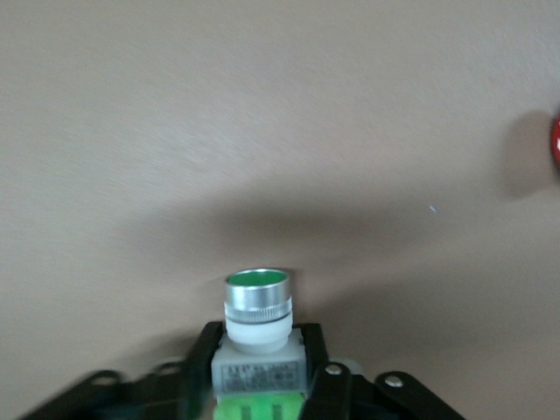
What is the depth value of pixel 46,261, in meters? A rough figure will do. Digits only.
0.15
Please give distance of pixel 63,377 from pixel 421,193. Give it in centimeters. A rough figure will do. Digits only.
19
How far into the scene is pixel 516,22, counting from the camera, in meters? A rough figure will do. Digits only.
0.15
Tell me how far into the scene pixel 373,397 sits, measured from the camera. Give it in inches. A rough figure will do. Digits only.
4
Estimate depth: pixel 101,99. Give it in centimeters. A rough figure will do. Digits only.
14
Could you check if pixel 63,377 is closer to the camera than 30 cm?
yes
